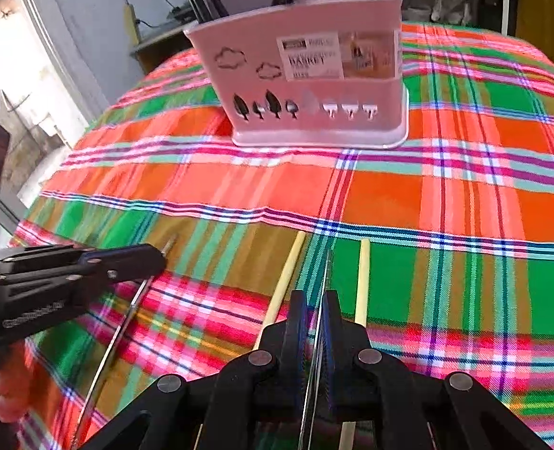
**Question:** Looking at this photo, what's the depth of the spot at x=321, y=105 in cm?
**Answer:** 19 cm

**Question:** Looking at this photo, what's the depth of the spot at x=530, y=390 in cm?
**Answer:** 8 cm

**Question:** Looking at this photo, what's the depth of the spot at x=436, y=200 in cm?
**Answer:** 15 cm

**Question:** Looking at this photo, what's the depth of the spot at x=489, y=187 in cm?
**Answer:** 14 cm

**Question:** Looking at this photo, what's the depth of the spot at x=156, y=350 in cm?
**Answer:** 15 cm

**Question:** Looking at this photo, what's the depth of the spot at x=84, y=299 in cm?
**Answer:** 12 cm

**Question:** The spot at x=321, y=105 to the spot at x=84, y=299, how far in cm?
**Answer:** 19 cm

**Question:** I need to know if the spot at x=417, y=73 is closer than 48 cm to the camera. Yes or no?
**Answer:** yes

